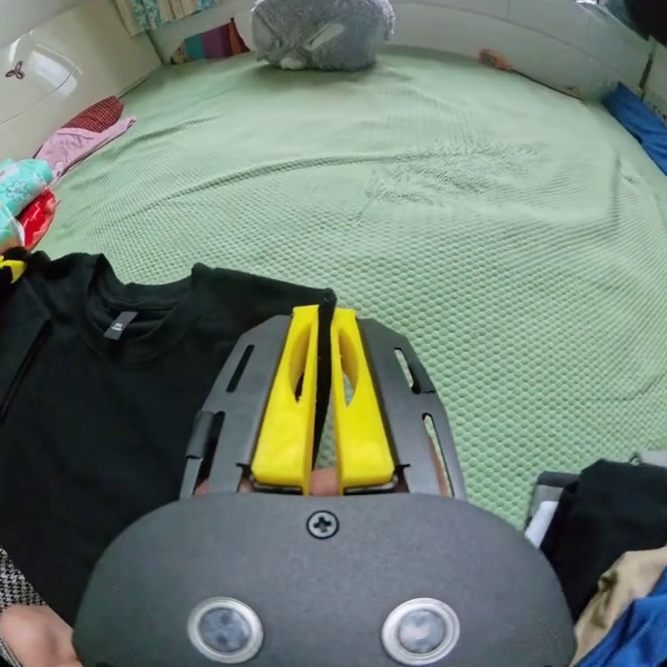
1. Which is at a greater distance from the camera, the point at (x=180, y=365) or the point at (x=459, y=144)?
The point at (x=459, y=144).
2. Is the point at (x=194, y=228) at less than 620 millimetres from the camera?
Yes.
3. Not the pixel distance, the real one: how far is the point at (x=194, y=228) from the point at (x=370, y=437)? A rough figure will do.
336 millimetres.
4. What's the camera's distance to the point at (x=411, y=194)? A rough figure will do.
299 millimetres.
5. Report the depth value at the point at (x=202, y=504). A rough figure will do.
48 millimetres.
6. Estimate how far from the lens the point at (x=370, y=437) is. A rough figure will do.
70 millimetres.
